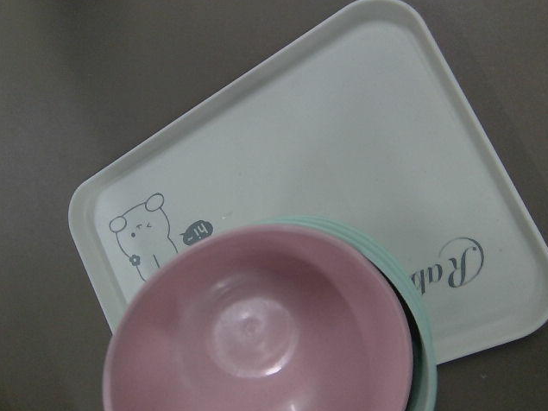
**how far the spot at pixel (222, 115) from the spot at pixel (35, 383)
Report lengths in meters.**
It's about 0.312 m.

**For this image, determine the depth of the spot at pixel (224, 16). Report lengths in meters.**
Depth: 0.288 m.

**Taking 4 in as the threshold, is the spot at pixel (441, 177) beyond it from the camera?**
Yes

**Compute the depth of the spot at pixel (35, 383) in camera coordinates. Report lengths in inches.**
Roughly 14.8 in.

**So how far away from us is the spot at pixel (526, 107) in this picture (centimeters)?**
Roughly 22.7 cm from the viewpoint.

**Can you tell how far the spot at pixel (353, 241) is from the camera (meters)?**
Close to 0.260 m.

